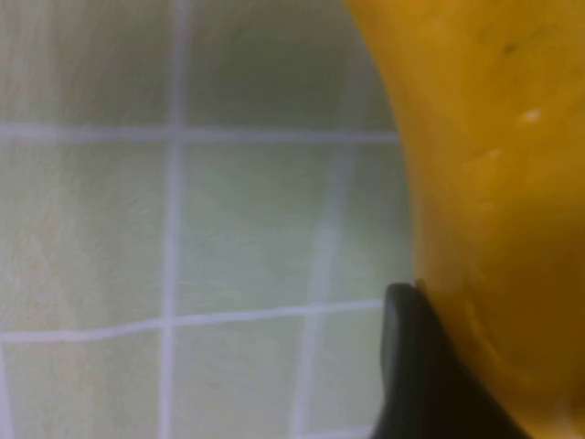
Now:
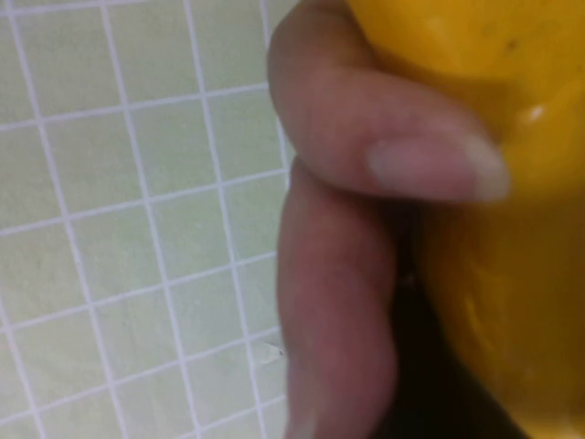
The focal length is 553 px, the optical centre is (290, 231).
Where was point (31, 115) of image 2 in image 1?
out of view
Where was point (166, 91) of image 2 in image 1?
out of view
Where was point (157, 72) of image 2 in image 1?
out of view
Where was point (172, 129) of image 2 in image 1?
out of view
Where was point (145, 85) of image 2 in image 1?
out of view
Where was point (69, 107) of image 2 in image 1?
out of view
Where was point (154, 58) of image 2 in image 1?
out of view
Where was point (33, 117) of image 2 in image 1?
out of view
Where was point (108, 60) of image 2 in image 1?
out of view
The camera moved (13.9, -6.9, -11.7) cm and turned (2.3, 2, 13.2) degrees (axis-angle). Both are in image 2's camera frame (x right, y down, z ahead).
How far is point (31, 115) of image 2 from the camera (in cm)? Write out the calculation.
Match in image 1: out of view, so can't triangulate
Estimated depth ≈ 30.1 cm
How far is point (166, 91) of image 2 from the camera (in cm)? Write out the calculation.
Match in image 1: out of view, so can't triangulate
Estimated depth ≈ 33.4 cm
